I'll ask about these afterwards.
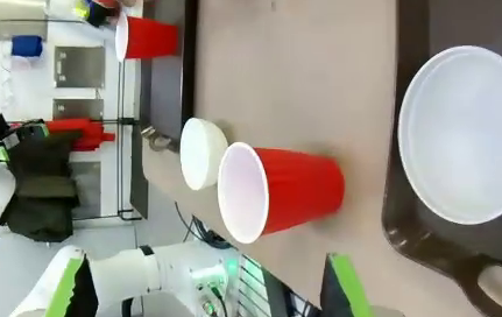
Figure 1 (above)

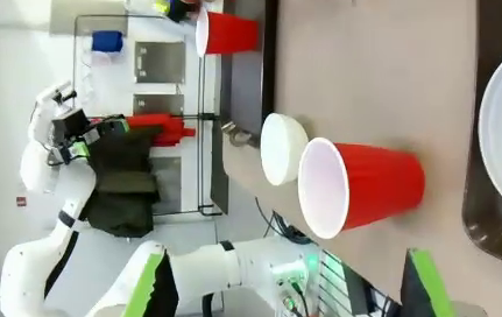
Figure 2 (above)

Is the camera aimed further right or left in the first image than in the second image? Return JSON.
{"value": "right"}

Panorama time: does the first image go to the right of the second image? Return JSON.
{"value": "yes"}

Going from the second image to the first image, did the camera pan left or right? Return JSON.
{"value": "right"}

